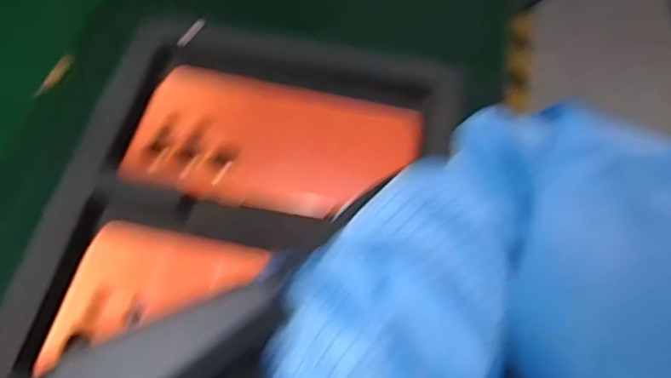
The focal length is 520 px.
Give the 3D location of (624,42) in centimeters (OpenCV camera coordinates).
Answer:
(96.1, -48.6, 171.7)

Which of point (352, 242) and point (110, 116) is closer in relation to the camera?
point (352, 242)

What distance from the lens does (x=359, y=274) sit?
0.617 feet

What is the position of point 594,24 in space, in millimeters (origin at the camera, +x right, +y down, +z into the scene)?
(882, -561, 1757)

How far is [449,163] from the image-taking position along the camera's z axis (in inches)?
8.51

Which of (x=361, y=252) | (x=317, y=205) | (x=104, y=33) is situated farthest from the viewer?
(x=104, y=33)

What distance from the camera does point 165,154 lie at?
0.31 metres

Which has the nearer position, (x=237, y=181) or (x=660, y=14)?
(x=237, y=181)

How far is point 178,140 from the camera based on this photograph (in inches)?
12.43

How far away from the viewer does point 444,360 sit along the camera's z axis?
0.598ft

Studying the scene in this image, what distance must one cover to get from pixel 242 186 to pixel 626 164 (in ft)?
0.67

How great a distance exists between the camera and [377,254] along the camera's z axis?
0.634 feet

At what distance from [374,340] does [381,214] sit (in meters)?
0.05

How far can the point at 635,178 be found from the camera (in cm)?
17.5

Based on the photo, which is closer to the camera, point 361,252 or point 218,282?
point 361,252

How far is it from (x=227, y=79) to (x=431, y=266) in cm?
20.4

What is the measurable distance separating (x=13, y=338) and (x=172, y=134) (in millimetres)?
137

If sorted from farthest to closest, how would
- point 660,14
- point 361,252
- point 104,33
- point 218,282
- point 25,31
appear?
point 660,14
point 25,31
point 104,33
point 218,282
point 361,252

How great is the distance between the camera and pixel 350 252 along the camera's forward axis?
19.7 centimetres

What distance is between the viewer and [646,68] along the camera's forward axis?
1.55 metres

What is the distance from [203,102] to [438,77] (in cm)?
15.2

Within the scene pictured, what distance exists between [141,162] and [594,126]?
24.2 centimetres

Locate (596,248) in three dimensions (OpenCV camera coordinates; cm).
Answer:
(8.7, 2.0, 17.2)
